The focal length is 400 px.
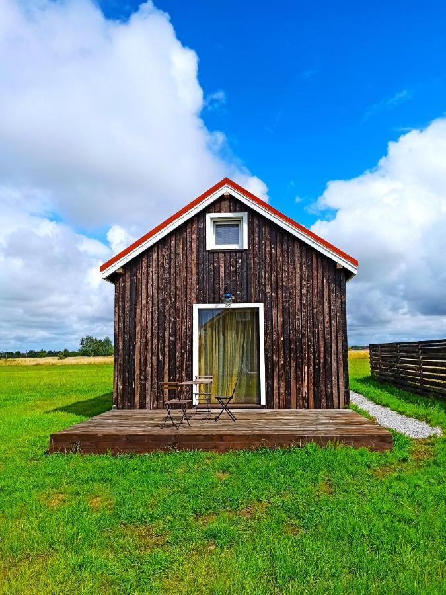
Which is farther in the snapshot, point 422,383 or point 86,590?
point 422,383

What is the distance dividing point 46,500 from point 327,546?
341 cm

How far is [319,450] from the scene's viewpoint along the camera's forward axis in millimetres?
6586

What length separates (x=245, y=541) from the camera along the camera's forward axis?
3865 mm

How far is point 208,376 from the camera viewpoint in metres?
9.73

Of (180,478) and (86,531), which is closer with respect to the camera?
(86,531)

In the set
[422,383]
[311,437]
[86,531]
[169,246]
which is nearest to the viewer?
[86,531]

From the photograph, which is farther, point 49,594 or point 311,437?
point 311,437

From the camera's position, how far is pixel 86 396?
52.5 feet

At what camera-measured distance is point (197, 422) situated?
8.29m

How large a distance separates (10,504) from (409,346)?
13.5 metres

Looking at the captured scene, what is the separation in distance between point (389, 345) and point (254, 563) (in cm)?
1513

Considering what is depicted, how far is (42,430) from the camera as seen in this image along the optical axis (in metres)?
9.20

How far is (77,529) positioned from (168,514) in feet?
3.14

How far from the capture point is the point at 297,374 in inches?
390

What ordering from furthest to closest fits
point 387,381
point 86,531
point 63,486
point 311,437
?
point 387,381 > point 311,437 > point 63,486 > point 86,531

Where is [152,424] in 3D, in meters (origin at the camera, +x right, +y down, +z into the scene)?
(-1.39, 2.51, 8.02)

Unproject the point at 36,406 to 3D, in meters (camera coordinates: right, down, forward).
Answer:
(-6.20, 3.64, 13.43)

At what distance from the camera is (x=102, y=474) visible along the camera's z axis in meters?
5.84

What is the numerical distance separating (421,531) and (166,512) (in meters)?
2.67

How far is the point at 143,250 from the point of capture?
1027 centimetres

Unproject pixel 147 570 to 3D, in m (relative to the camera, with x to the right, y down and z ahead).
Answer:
(-0.65, 2.32, 3.43)

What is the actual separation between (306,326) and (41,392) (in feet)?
42.0
